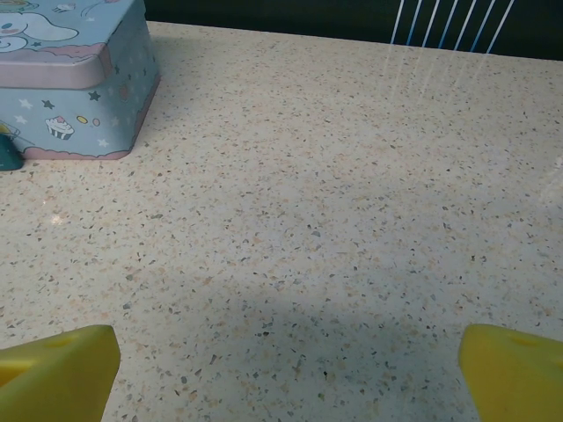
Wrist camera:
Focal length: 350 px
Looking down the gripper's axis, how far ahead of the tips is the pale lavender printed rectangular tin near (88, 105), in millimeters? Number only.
156
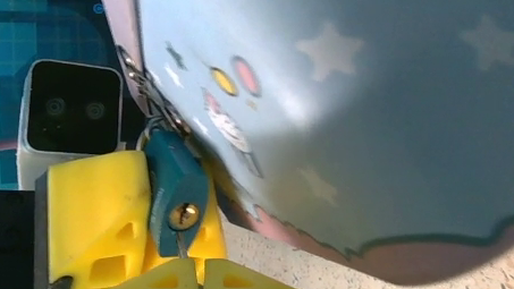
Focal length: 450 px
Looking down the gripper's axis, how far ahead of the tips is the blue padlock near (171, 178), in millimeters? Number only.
27
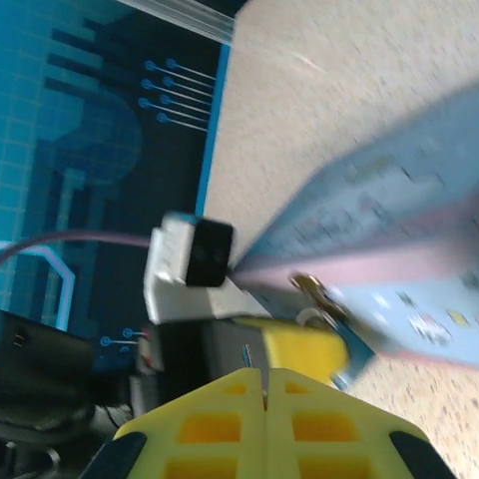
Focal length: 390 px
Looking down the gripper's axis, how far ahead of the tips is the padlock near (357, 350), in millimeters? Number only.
78
